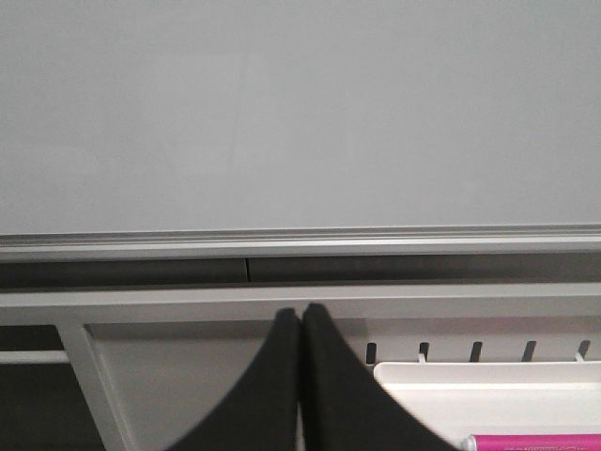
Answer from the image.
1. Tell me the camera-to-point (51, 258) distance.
Approx. 30.1 cm.
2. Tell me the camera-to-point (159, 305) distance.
Approx. 31.9 cm.
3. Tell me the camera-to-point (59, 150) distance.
Approx. 26.8 cm.
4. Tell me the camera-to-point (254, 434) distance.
Approx. 6.4 cm.
